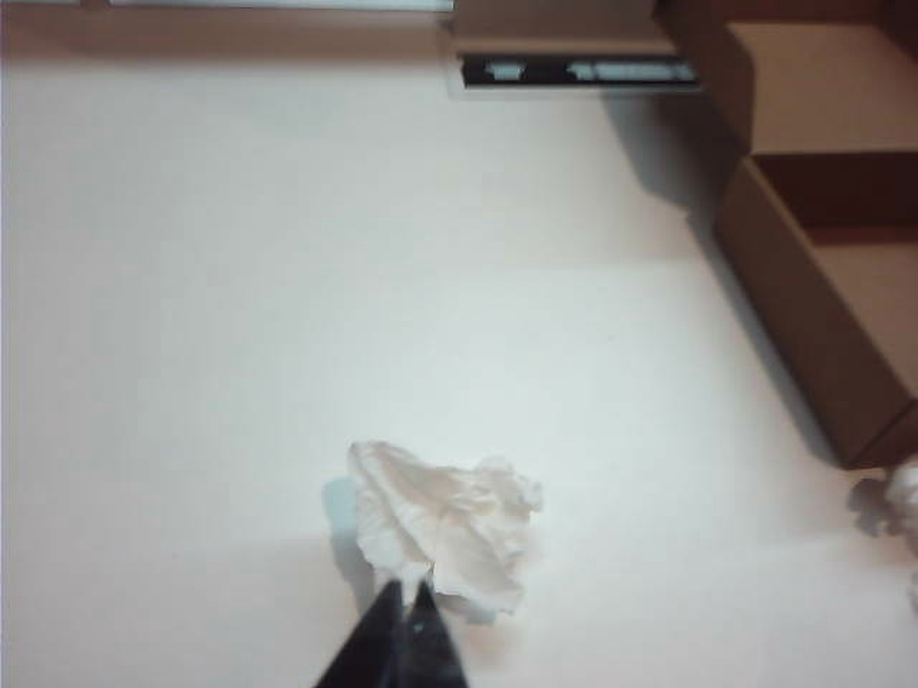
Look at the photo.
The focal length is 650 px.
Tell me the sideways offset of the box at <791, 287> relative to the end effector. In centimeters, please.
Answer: right by 18.4 centimeters
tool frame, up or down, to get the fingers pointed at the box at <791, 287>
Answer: down
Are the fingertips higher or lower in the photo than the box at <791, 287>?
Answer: lower
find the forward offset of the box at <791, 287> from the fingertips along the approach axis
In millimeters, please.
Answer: 271 millimeters
